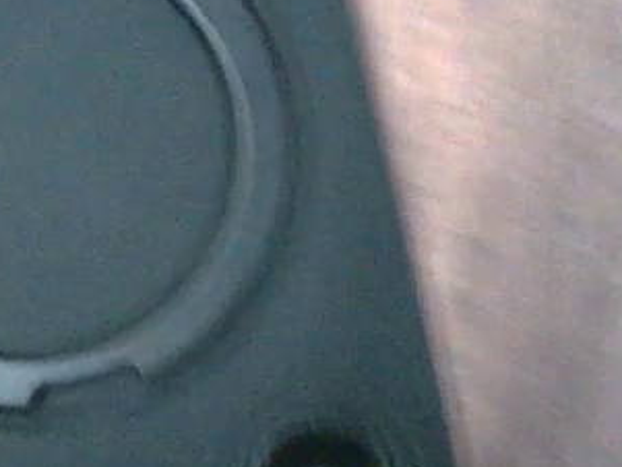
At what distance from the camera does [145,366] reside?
0.294 feet

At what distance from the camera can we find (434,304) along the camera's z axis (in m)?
0.10

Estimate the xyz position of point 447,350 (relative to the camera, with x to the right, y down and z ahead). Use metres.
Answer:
(0.016, 0.015, 0.103)

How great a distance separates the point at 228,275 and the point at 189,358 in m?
0.01

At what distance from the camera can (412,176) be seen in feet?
0.34

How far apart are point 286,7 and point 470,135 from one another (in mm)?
28

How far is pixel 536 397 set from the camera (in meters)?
0.10

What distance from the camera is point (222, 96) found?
94 mm

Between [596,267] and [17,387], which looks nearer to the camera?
[17,387]

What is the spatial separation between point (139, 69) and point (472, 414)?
58 mm

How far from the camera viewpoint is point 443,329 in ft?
0.34

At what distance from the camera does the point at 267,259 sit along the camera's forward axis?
0.09 metres

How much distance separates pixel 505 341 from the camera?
0.342 feet

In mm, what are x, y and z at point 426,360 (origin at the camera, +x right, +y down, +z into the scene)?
(13, 15, 99)

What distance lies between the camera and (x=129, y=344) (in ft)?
0.29

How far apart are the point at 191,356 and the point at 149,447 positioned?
0.037 ft

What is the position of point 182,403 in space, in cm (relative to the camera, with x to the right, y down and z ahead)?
(-1.5, 1.9, 9.0)

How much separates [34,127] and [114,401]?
33 millimetres
